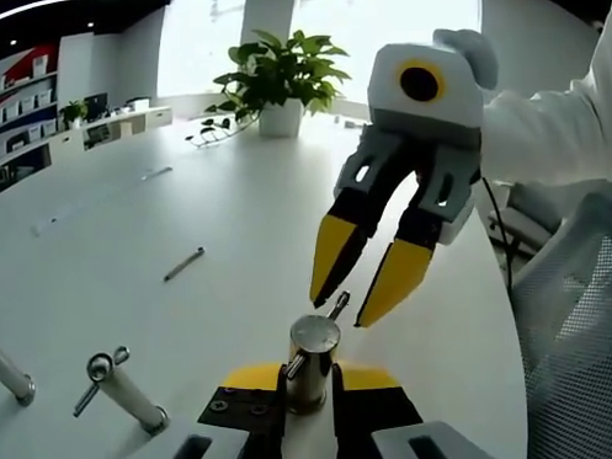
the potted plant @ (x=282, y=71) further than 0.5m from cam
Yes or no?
Yes
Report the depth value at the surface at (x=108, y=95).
3.634m
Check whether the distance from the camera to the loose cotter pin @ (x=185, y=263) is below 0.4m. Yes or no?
Yes
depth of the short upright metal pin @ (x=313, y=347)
0.092m
